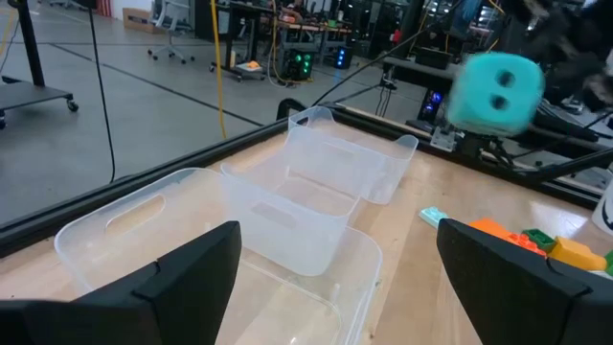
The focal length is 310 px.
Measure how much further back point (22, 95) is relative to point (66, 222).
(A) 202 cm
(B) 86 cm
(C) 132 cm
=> A
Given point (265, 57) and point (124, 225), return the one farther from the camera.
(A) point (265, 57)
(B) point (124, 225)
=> A
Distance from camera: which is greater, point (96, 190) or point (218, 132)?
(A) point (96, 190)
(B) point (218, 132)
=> B
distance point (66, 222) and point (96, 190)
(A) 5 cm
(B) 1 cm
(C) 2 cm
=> A
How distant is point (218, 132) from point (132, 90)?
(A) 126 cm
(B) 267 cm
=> A
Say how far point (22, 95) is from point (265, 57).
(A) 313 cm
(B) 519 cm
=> A
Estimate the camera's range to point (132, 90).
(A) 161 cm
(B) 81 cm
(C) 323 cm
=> C
